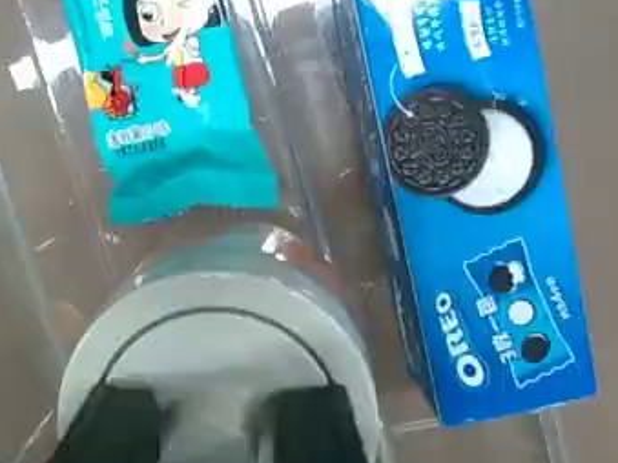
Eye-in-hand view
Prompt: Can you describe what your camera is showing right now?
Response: Dark gripper fingers are at the bottom over a round whitish object, with a teal snack packet at the upper left and a blue Oreo box on the right, around clear plastic.

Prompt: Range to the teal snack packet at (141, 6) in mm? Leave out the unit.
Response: 197

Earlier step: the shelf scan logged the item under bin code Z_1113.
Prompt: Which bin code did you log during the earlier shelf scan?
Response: Z_1113

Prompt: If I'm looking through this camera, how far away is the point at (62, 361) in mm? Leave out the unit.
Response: 346

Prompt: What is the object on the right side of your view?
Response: A blue Oreo cookie box

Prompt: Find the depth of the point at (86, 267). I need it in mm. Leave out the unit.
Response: 338

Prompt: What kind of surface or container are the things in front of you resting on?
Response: A clear plastic tray or container

